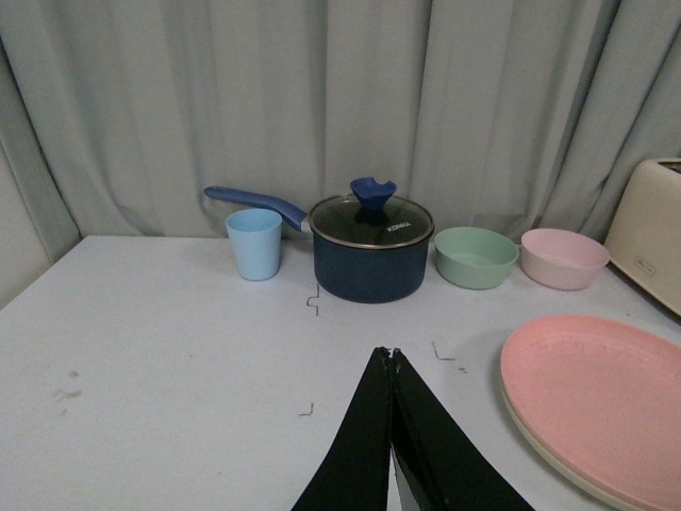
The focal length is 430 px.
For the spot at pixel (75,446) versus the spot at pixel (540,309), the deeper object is the spot at pixel (540,309).
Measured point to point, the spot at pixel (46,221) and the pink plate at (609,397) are 75.8 cm apart.
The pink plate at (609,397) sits 41.6 cm from the camera.
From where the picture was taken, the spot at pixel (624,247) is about 62.7 cm away.
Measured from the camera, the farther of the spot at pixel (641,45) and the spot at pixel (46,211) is the spot at pixel (46,211).
